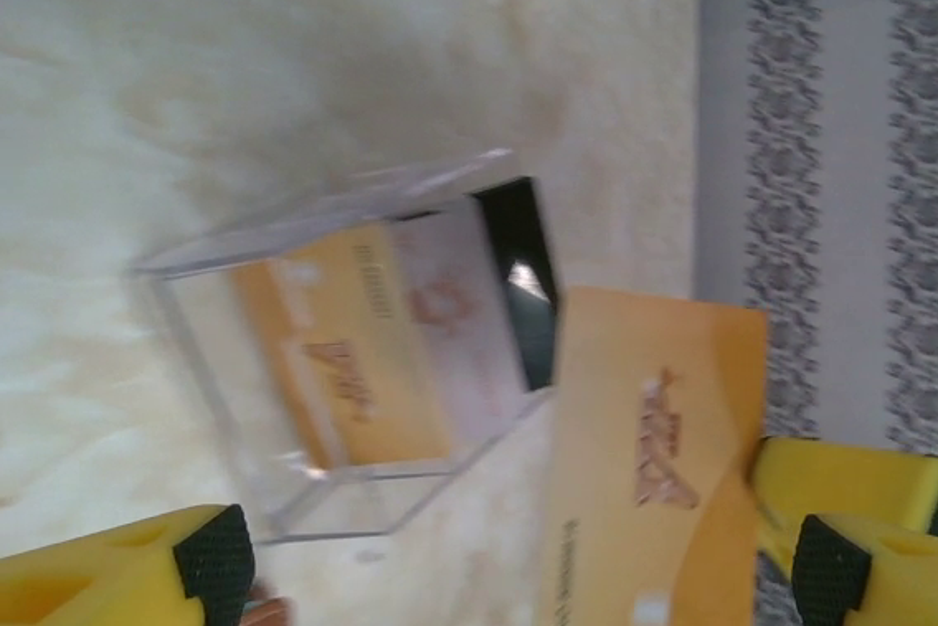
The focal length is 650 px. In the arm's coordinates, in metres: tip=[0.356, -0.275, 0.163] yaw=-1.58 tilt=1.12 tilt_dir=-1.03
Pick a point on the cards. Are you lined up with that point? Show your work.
Cards: pixel (388, 341)
Spot straight below the gripper: (30, 443)
Offset right in the picture ~ 0.078 m
Offset up in the picture ~ 0.026 m
Picture right, in the arm's axes = (cos(yaw), sin(yaw)) = (cos(-1.58), sin(-1.58)) = (-0.009, -1.000)
Picture up, in the arm's axes = (-sin(yaw), cos(yaw)) = (1.000, -0.009)
Move = offset right * picture right + offset up * picture up = 0.078 * (-0.009, -1.000) + 0.026 * (1.000, -0.009) = (0.025, -0.078) m
Target = tip + move = (0.356, -0.275) + (0.025, -0.078) = (0.381, -0.353) m
Distance to move = sqrt(0.025**2 + (-0.078)**2) = 0.082 m
Lined up (within 0.02 m)? 0.082 >= 0.02, so no
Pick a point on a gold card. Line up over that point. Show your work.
Gold card: pixel (653, 473)
Spot straight below the gripper: (30, 443)
Offset right in the picture ~ 0.067 m
Offset up in the picture ~ -0.004 m
Picture right, in the arm's axes = (cos(yaw), sin(yaw)) = (cos(-1.58), sin(-1.58)) = (-0.009, -1.000)
Picture up, in the arm's axes = (-sin(yaw), cos(yaw)) = (1.000, -0.009)
Move = offset right * picture right + offset up * picture up = 0.067 * (-0.009, -1.000) + (-0.004) * (1.000, -0.009) = (-0.005, -0.067) m
Target = tip + move = (0.356, -0.275) + (-0.005, -0.067) = (0.351, -0.342) m
Distance to move = sqrt((-0.005)**2 + (-0.067)**2) = 0.067 m
Lined up before the move (within 0.02 m)? 0.067 >= 0.02, so no
